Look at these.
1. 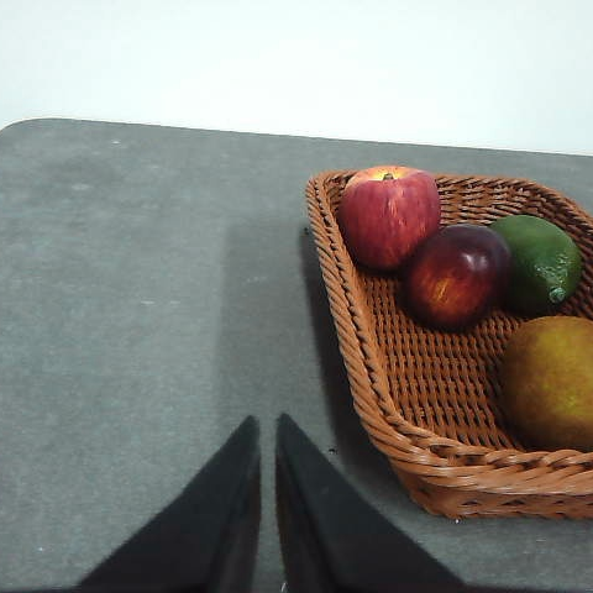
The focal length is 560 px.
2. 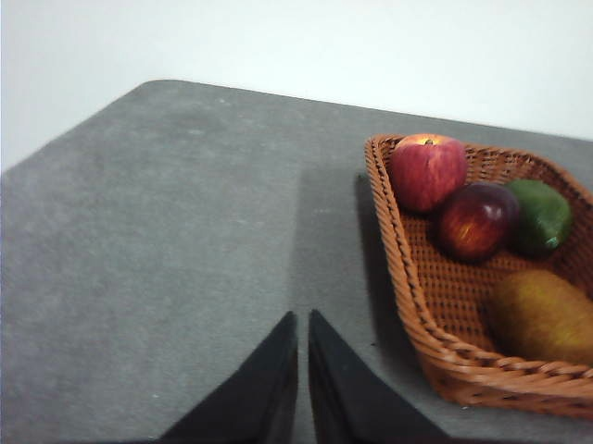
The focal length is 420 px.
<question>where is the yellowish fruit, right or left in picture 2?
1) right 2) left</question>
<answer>1</answer>
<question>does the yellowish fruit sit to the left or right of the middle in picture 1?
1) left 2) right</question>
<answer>2</answer>
